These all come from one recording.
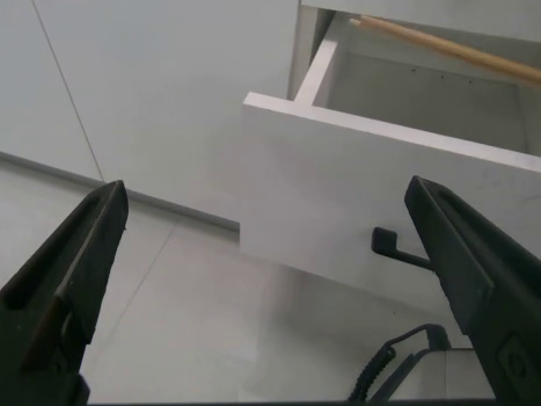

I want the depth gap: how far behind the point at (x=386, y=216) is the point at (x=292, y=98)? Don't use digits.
seven inches
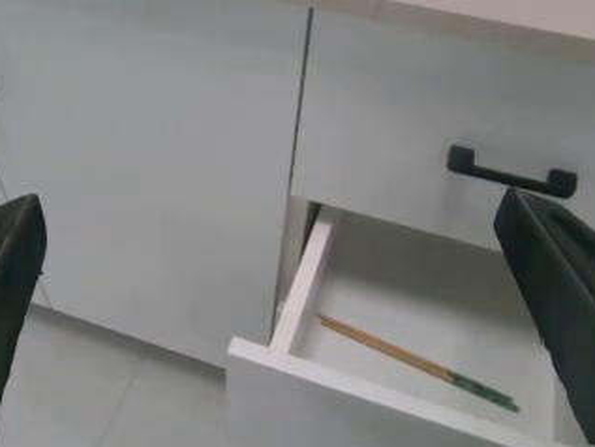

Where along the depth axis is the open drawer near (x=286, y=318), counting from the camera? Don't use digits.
twenty-three inches
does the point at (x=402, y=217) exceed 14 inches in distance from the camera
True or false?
true
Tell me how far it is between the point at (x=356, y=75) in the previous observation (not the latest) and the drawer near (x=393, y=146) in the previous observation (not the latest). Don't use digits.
fifteen inches
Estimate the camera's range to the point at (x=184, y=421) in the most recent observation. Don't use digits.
thirty-eight inches
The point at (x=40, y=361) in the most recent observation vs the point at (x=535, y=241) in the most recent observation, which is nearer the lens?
the point at (x=535, y=241) in the most recent observation
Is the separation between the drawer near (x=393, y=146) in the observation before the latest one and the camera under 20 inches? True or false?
true
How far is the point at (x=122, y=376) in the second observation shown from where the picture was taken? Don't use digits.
thirty-nine inches
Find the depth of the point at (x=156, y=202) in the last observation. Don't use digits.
twenty-seven inches
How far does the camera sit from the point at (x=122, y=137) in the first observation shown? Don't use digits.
twenty-six inches
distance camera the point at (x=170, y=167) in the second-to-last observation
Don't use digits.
twenty-seven inches
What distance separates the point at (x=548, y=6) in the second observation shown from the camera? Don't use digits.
eighteen inches
